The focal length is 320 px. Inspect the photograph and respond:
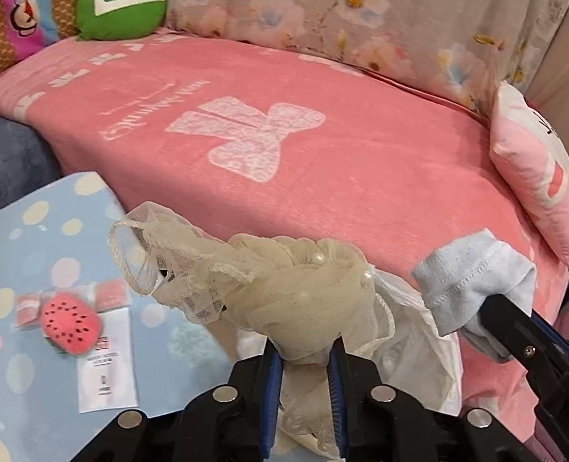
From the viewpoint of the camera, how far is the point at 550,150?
495 mm

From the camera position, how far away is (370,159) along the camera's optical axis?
1.754ft

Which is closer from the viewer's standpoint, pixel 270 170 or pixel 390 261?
pixel 390 261

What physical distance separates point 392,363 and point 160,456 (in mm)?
416

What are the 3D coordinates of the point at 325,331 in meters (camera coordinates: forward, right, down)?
(0.102, 0.014, 0.033)

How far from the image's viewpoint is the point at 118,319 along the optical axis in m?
0.31

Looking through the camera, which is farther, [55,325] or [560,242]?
[560,242]

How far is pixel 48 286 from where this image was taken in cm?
31.4

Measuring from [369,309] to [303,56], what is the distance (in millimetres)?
961

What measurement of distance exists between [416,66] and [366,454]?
0.97m

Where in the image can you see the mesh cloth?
(282, 293)

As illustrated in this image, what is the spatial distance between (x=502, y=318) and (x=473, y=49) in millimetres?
884

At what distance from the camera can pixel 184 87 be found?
2.057 ft

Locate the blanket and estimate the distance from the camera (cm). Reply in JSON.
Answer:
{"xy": [354, 164], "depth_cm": 51.5}

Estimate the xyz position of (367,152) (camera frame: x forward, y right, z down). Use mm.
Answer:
(549, 148, -145)

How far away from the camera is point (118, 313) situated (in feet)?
1.03

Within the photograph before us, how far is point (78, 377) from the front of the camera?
25.4 cm

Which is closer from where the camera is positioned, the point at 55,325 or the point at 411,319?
the point at 55,325

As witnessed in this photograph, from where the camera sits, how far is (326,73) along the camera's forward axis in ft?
2.63
